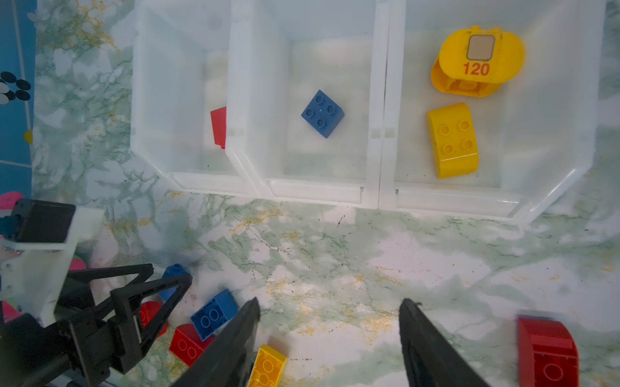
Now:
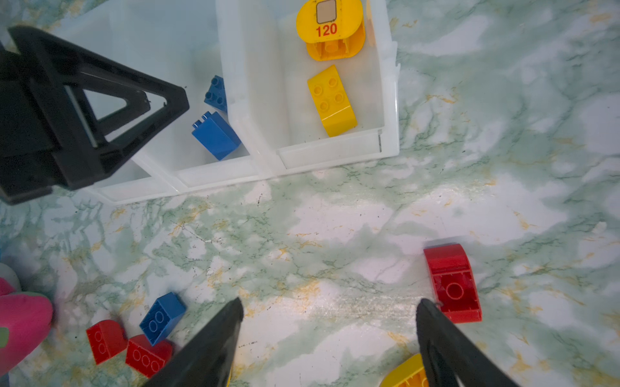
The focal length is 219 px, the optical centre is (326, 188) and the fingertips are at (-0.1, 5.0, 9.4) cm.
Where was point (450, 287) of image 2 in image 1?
[548, 367]
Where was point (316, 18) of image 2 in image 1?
[466, 52]
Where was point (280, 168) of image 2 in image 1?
[389, 205]
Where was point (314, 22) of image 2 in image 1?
[462, 56]
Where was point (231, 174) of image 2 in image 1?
[329, 196]
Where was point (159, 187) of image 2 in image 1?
[242, 187]
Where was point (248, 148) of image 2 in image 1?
[367, 180]
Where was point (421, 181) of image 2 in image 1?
[530, 248]
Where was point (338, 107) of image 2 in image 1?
[463, 152]
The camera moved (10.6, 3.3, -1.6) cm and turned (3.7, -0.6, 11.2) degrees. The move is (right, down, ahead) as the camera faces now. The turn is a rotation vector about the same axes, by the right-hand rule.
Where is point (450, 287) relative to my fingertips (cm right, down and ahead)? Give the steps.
In image 1: (548, 367)
Lens distortion: small
With the camera's turn undone = (548, 367) rotated by (-3.7, 0.6, -11.2) degrees = (598, 343)
Disparity in x = 598 - 450 = 148 px
Pixels from centre = 598 - 326 = 272 px
Depth = (focal length * move right - pixels from centre * move ahead) / disparity = (219 * 10.6 - 272 * (-1.6)) / 148 = (2321.4 - (-435.2)) / 148 = 2756.6 / 148 = 18.6 cm
Right of the camera: about 10.5 cm
Down from the camera: about 7.9 cm
Offset = (right, down, depth) - fingertips = (10.5, 7.9, 18.6) - (-0.1, 5.0, 9.4) = (10.6, 2.9, 9.2) cm
Would closing now pinch that exact spot? no
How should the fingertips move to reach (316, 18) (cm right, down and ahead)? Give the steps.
In image 1: (466, 52)
Lens distortion: small
With the camera's turn undone = (466, 52) rotated by (-3.7, 0.6, -11.2) degrees = (437, 47)
Disparity in x = 437 - 316 = 121 px
Pixels from centre = 437 - 326 = 111 px
Depth = (focal length * move right - pixels from centre * move ahead) / disparity = (219 * 10.6 - 111 * (-1.6)) / 121 = (2321.4 - (-177.6)) / 121 = 2499 / 121 = 20.7 cm
Right of the camera: about -1.0 cm
Down from the camera: about -15.2 cm
Offset = (right, down, depth) - fingertips = (-1.0, -15.2, 20.7) - (-0.1, 5.0, 9.4) = (-0.9, -20.2, 11.3) cm
Would closing now pinch that exact spot? no
